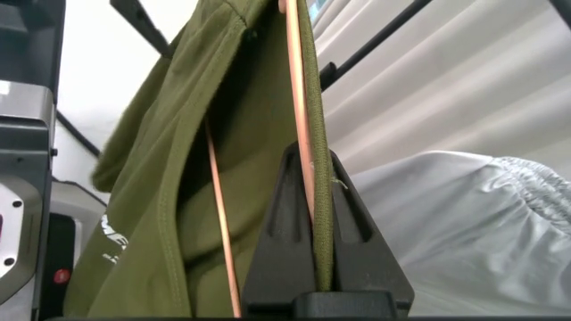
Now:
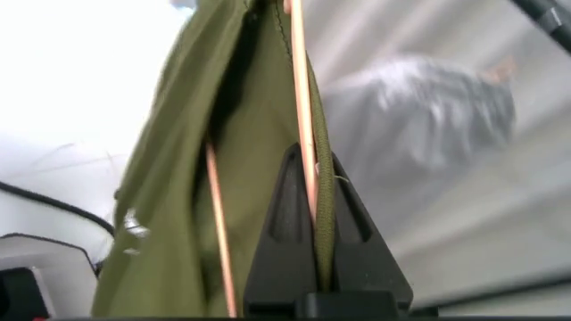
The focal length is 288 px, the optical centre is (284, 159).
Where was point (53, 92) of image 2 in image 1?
[143, 65]
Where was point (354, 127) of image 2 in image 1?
[434, 208]
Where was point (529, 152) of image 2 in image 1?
out of view
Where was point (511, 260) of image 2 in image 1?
out of view
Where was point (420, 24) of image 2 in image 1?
[511, 120]
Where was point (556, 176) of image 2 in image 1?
out of view
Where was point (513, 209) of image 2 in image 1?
out of view
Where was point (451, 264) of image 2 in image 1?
out of view
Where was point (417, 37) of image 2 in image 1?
[504, 131]
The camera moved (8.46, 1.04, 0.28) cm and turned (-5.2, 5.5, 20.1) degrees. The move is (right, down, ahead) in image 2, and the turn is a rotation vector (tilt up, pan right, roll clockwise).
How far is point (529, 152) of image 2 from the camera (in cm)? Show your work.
Same point in image 1: out of view, so can't triangulate
Depth ≈ 79.3 cm
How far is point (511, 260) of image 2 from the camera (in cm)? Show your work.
Same point in image 1: out of view, so can't triangulate
Depth ≈ 90.8 cm
